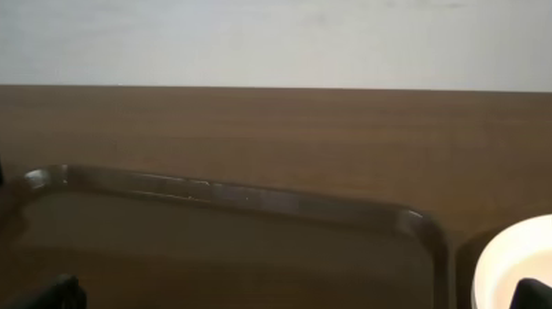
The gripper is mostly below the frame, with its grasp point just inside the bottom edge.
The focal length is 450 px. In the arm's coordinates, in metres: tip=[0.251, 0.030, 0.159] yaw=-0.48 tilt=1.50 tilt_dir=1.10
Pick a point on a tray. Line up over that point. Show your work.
Tray: pixel (230, 261)
Where the gripper would land: below the image
Error right in the image ≈ -0.062 m
Error up in the image ≈ 0.191 m
Image right, in the arm's axes = (cos(yaw), sin(yaw)) = (cos(-0.48), sin(-0.48)) = (0.887, -0.462)
Image up, in the arm's axes = (-sin(yaw), cos(yaw)) = (0.462, 0.887)
Move = error right × image right + error up × image up = -0.062 × (0.887, -0.462) + 0.191 × (0.462, 0.887) = (0.033, 0.198) m
Target = tip + move = (0.251, 0.030) + (0.033, 0.198) = (0.284, 0.228) m
Distance to move = √(0.033² + 0.198²) = 0.201 m
Already lined up (within 0.02 m)? 0.201 ≥ 0.02, so no
